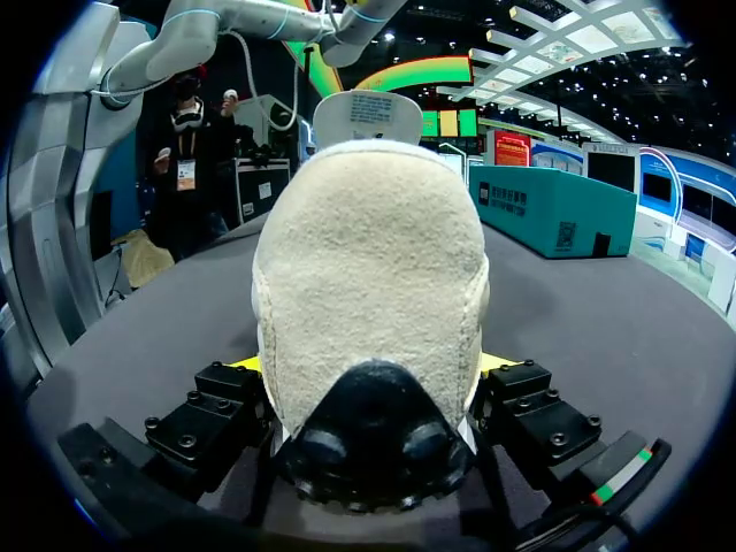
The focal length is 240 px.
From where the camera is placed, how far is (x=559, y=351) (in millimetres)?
137

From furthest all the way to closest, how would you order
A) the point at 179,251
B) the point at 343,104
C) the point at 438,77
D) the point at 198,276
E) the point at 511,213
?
the point at 438,77, the point at 179,251, the point at 511,213, the point at 198,276, the point at 343,104

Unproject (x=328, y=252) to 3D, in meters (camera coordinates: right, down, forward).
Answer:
(-0.012, -0.003, 0.064)

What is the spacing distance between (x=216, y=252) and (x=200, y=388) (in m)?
0.39

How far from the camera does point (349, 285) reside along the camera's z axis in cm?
6.3

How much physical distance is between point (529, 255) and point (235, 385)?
39.9 centimetres

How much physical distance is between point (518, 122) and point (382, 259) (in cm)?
851.3

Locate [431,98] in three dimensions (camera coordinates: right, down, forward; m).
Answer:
(1.759, -4.972, 5.945)

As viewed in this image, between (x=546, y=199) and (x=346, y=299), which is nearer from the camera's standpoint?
(x=346, y=299)

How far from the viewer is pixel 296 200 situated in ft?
0.22

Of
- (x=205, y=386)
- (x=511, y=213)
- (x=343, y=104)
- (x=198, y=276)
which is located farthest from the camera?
(x=511, y=213)

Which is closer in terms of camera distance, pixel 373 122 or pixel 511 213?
pixel 373 122

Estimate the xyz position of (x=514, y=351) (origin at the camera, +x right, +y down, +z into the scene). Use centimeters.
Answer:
(10.3, 6.3, 14.7)

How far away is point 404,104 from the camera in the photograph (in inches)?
5.39

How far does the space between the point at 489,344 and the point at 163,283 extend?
15.61 inches

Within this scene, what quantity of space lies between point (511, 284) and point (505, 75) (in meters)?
7.76

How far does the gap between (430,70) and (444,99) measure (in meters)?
1.01

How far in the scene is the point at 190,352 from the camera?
142mm

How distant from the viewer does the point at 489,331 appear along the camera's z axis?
173 millimetres

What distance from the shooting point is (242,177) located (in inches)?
72.50

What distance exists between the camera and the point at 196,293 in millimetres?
231

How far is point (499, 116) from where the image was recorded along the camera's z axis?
5815 millimetres

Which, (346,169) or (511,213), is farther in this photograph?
(511,213)
